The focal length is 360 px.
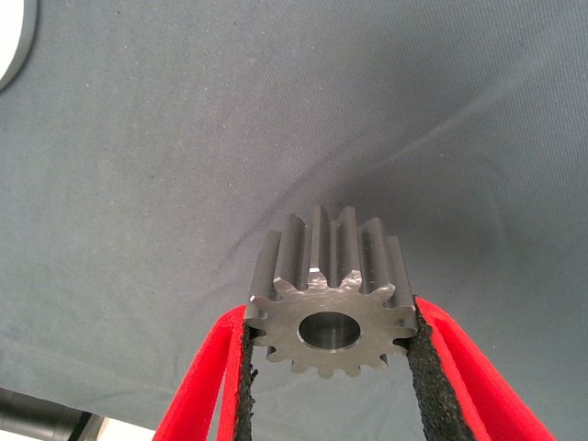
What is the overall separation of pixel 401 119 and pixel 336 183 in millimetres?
41

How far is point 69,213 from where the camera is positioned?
18.8 centimetres

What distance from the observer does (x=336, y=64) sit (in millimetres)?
144

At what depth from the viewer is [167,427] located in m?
0.062

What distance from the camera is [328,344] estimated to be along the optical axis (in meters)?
0.092

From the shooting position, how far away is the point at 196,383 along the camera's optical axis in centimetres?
7.2

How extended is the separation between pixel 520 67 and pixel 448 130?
35 millimetres

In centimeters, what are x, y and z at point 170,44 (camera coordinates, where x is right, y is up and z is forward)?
(-5.1, 7.5, 14.4)

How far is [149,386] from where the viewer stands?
26.2 cm

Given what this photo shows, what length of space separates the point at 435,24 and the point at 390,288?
0.368 feet

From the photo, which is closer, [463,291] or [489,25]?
[489,25]

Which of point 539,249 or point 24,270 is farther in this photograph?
point 24,270

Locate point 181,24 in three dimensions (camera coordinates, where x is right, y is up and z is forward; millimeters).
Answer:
(-46, 81, 140)

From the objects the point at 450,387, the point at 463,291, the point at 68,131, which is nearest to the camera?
the point at 450,387

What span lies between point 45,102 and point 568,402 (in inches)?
14.41

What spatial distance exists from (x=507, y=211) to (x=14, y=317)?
0.304m

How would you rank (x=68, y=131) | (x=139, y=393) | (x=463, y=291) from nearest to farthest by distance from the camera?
(x=68, y=131) < (x=463, y=291) < (x=139, y=393)

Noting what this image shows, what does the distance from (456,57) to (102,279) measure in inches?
8.57

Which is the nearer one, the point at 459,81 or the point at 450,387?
the point at 450,387

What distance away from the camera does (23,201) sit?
0.610 feet

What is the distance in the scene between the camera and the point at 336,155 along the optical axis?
16.4 centimetres

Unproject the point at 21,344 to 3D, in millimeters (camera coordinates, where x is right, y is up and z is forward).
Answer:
(-192, -83, 245)

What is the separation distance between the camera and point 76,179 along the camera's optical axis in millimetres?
178
